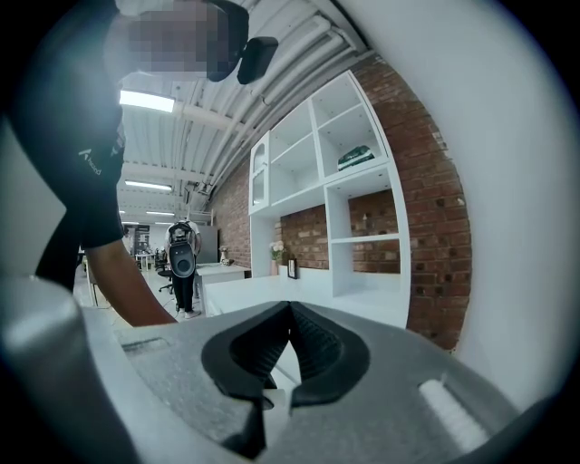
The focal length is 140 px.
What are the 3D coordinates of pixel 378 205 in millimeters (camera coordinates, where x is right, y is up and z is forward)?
(499, 143, 695)

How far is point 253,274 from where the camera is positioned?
1.085 metres

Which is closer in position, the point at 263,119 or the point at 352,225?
the point at 352,225

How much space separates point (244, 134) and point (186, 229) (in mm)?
1633

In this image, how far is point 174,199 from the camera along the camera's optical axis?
3.959m

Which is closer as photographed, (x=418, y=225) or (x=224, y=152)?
(x=418, y=225)

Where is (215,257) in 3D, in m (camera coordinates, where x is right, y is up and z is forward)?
(-1.675, -0.610, 2.796)

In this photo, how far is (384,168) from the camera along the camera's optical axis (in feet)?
1.339

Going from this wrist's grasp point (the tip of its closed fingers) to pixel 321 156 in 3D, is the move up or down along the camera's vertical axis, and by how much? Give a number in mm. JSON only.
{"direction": "up", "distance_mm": 414}

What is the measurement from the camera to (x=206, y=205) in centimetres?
437.5

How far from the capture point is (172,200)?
400.6 cm

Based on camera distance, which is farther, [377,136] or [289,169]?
[289,169]

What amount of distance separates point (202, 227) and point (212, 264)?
96.9 centimetres

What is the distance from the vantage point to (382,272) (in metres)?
0.657

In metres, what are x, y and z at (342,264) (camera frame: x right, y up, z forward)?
(0.242, -0.159, 0.612)

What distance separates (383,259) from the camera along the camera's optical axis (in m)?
0.660

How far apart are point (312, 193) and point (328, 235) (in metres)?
0.264

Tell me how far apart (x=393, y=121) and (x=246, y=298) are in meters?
1.331

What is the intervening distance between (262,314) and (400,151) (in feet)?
3.165

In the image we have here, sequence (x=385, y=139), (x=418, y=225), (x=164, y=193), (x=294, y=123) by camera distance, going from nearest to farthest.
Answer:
1. (x=385, y=139)
2. (x=418, y=225)
3. (x=294, y=123)
4. (x=164, y=193)

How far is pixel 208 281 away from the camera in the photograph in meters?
1.323

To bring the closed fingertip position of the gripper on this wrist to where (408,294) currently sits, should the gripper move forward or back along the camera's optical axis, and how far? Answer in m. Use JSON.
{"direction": "forward", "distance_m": 0.229}

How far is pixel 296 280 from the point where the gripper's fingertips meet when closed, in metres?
0.905

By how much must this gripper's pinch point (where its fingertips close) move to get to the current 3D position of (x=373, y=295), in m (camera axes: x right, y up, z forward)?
(0.367, -0.231, 0.401)

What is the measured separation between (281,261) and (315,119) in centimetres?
108.9

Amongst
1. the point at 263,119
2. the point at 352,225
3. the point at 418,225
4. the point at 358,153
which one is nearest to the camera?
the point at 358,153

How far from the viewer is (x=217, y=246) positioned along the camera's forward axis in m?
2.884
